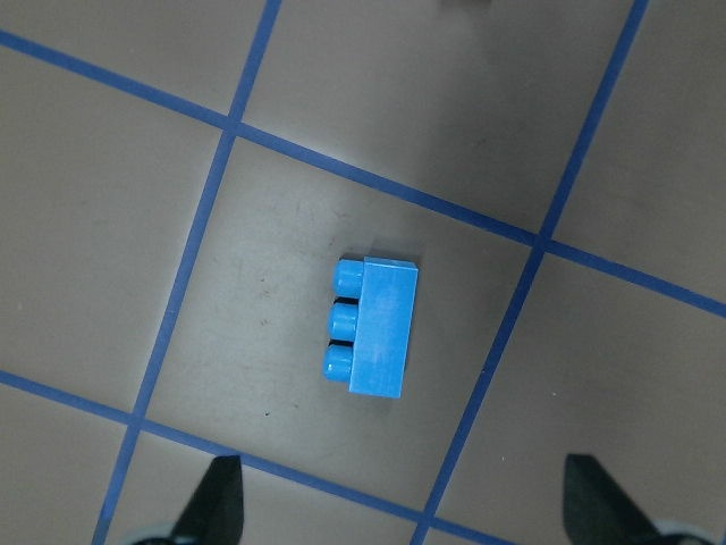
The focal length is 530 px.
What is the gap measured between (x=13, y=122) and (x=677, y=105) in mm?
474

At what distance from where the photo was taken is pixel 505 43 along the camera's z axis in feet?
1.205

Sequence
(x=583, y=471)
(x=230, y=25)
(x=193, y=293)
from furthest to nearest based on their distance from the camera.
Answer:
(x=193, y=293)
(x=230, y=25)
(x=583, y=471)

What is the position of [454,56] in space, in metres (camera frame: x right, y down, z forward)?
(0.062, -0.153, 0.368)

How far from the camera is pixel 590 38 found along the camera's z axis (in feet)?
1.204

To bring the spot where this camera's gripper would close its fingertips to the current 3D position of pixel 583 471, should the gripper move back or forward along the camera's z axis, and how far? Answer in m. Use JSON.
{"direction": "back", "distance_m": 0.027}

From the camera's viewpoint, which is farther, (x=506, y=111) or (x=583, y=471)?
(x=506, y=111)

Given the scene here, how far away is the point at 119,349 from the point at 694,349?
17.33 inches

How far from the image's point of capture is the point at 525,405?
0.410 m

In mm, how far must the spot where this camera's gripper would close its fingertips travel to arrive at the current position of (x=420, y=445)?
268

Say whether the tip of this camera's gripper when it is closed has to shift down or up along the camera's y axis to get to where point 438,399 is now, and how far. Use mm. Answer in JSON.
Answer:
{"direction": "down", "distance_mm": 39}

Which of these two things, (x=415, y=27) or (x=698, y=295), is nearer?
(x=415, y=27)

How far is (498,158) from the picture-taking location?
1.246 ft

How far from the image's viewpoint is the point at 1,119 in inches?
14.66

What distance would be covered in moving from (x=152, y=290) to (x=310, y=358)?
128 millimetres

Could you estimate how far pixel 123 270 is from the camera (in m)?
0.391

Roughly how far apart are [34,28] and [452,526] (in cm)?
48.4

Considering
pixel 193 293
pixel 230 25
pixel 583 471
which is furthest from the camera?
pixel 193 293

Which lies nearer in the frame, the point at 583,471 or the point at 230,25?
the point at 583,471

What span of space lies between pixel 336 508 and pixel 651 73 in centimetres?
40.3

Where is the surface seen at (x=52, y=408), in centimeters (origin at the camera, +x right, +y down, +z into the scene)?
(-24.3, 10.4, 40.7)

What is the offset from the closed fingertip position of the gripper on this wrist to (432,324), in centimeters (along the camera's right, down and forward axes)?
(3.8, -2.0, 24.0)

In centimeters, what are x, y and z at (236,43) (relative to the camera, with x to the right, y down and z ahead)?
(-9.0, -16.1, 36.6)

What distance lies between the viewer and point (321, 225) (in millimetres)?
387

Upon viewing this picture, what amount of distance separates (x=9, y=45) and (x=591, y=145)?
1.366 feet

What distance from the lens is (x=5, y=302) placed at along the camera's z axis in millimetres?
393

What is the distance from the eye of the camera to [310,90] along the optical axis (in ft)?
1.218
